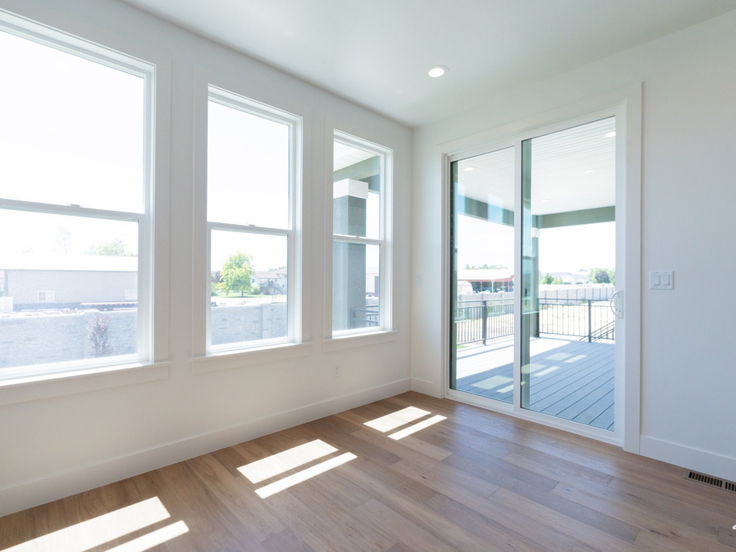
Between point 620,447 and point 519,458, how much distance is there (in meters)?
0.83

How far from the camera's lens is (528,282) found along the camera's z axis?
11.4 ft

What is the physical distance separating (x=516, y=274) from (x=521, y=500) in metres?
1.95

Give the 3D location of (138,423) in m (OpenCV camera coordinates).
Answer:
(-1.45, 0.93, 2.35)

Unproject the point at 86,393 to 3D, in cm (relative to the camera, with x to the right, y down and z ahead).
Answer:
(-164, 68, 215)

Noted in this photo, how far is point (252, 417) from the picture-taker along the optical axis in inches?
115

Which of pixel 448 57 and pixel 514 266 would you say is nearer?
pixel 448 57

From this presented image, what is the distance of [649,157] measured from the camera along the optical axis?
2760 millimetres

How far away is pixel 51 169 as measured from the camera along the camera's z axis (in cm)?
214

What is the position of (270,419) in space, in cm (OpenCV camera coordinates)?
(-79, 115, 302)

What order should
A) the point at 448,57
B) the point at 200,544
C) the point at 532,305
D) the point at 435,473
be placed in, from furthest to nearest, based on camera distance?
the point at 532,305 → the point at 448,57 → the point at 435,473 → the point at 200,544

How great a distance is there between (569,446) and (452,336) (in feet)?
4.83

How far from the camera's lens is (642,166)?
278 cm

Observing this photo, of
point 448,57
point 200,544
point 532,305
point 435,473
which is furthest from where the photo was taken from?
point 532,305

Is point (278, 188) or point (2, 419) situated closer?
point (2, 419)

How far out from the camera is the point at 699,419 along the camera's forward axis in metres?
2.56

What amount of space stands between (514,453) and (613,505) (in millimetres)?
683

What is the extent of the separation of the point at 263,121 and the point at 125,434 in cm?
248

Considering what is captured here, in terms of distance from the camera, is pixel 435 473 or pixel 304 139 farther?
pixel 304 139

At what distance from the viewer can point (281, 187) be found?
320 centimetres

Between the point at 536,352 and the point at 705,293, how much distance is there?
1266 millimetres

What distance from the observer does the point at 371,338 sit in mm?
3828

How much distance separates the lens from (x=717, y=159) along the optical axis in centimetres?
253
